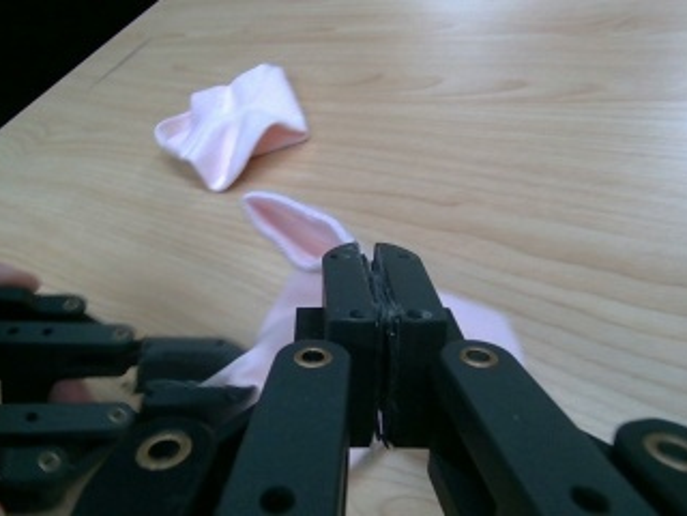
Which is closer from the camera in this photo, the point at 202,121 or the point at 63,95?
the point at 202,121

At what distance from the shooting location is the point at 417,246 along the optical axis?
0.212 metres

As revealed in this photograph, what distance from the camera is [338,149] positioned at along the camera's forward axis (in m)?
0.271

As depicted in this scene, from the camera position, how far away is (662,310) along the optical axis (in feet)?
0.537

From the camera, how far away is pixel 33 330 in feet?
0.508

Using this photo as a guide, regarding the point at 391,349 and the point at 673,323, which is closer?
the point at 391,349

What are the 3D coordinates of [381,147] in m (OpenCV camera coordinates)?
(0.021, -0.062, 0.262)

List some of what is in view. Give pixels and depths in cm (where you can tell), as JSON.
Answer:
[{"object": "pink sock", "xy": [299, 231]}, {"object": "wooden table", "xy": [572, 162], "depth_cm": 21.6}]

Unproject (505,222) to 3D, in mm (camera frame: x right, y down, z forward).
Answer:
(71, -15, 206)

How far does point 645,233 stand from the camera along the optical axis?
0.602 ft

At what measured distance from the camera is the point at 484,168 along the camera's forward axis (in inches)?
9.03

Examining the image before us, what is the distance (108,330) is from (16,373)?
0.102 feet

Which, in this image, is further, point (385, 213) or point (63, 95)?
point (63, 95)

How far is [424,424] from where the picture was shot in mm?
79

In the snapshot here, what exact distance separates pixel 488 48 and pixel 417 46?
0.049 metres

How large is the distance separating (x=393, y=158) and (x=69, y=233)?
0.215 m

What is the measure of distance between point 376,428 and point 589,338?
0.114m

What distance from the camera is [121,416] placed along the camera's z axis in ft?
0.402
